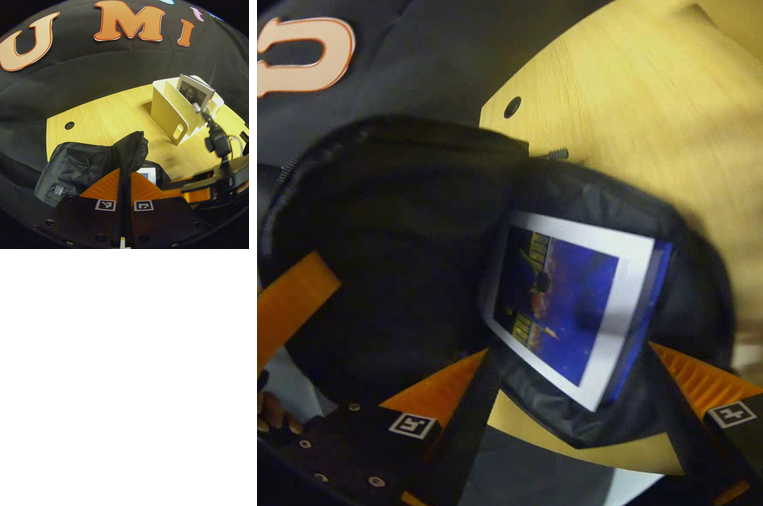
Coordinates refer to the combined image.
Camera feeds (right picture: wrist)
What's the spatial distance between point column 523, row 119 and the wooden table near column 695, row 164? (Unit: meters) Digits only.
0.343
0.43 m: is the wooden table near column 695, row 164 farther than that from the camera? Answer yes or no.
no
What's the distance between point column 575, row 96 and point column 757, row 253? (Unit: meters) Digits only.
0.335
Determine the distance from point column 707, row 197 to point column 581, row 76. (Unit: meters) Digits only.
0.298
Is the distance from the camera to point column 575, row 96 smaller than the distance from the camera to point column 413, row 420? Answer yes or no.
no
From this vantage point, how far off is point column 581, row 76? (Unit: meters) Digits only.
0.323
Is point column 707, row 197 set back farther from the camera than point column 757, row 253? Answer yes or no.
yes
